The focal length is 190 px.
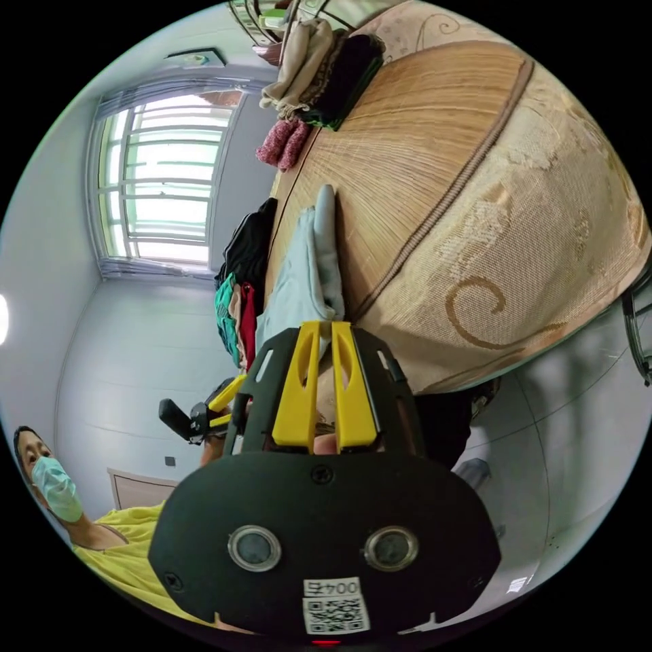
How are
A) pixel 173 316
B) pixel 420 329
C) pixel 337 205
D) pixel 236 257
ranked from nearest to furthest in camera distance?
pixel 420 329
pixel 337 205
pixel 236 257
pixel 173 316

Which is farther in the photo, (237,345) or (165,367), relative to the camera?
(165,367)

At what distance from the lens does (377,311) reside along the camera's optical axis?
0.247 metres

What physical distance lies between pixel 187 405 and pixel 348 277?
3167mm

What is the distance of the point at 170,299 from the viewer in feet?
9.621

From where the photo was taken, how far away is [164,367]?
236.6 centimetres

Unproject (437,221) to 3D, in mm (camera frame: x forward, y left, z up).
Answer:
(165, -119, 119)

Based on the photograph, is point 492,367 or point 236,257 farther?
point 236,257

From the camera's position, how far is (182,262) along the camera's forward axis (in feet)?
10.149

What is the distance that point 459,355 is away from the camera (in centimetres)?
19.9

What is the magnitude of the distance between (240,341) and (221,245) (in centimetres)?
264.9

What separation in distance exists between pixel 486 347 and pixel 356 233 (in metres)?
0.267

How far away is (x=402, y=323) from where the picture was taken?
216 mm

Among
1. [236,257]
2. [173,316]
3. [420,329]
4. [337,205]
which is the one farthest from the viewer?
[173,316]

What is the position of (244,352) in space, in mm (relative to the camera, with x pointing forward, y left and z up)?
(1425, 671, -161)

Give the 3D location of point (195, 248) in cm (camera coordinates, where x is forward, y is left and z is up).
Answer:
(299.0, 262.4, 165.0)

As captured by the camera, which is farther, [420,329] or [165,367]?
[165,367]

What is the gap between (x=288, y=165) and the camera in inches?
34.98

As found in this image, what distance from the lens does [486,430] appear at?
600 millimetres

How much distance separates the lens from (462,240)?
142 mm

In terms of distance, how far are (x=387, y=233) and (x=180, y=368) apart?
11.263 ft

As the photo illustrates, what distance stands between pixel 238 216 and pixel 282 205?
231.2cm

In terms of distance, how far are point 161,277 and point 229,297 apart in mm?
3361
